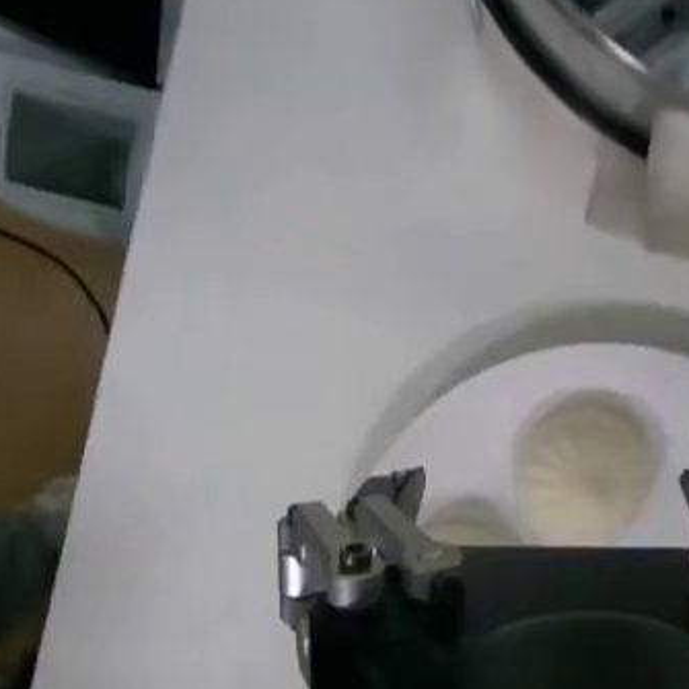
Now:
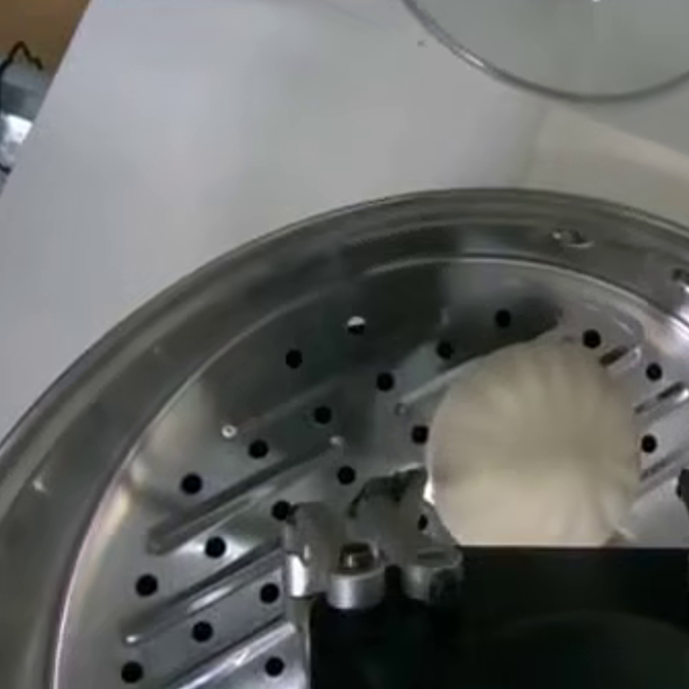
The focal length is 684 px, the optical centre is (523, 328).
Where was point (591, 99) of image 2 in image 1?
out of view
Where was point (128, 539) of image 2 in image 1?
out of view
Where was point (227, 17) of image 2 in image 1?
out of view
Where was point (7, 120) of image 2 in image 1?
out of view
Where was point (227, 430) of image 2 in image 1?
out of view
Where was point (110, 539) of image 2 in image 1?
out of view
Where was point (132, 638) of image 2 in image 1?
out of view
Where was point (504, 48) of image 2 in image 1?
out of view
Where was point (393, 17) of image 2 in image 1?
out of view
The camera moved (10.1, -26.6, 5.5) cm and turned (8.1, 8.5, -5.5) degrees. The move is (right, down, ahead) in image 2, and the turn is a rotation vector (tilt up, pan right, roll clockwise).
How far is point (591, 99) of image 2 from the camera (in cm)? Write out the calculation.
Same point in image 1: out of view, so can't triangulate
Depth by eye ≈ 44.8 cm
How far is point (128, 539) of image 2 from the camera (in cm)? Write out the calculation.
Same point in image 1: out of view, so can't triangulate
Depth by eye ≈ 22.6 cm
